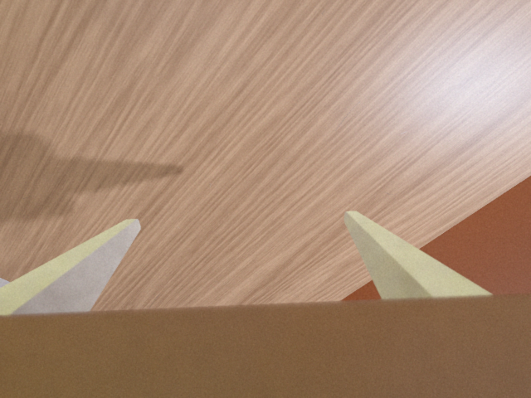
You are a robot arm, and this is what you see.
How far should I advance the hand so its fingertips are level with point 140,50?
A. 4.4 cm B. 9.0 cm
B. 9.0 cm
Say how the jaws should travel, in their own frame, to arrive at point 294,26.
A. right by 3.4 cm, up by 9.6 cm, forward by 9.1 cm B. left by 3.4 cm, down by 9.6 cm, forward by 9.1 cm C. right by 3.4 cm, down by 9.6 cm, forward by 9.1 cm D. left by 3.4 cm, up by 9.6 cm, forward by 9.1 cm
A. right by 3.4 cm, up by 9.6 cm, forward by 9.1 cm
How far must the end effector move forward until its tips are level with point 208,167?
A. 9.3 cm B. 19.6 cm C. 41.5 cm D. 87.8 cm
A. 9.3 cm
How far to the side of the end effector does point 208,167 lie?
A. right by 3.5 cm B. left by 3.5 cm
B. left by 3.5 cm
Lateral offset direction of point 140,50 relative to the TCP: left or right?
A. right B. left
B. left
